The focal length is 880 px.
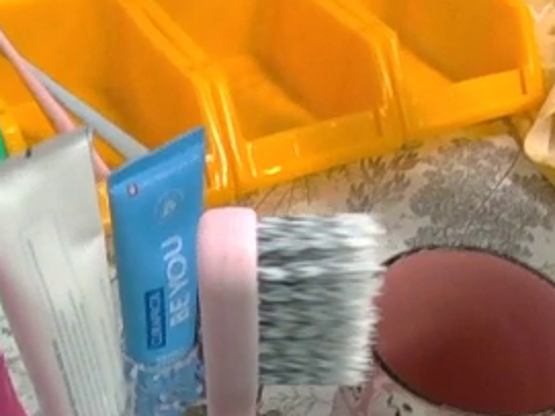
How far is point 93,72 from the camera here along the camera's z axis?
23.95 inches

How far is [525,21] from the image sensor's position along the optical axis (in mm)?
613

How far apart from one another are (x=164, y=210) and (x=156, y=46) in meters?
0.229

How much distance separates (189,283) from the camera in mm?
351

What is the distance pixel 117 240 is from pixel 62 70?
0.307m

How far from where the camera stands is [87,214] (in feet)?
0.983

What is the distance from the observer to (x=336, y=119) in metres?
0.552

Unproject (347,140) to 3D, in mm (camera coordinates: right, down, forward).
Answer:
(42, -40, 549)

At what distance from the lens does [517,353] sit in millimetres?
351

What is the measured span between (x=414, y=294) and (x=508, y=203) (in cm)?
25.0

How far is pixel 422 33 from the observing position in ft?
2.279

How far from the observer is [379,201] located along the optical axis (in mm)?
564

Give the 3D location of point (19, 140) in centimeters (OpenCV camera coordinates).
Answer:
(-13.3, -3.4, 45.6)

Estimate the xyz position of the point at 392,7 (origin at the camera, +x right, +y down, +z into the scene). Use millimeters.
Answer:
(89, -155, 716)

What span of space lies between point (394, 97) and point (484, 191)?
0.289 feet

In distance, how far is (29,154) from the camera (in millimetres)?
279
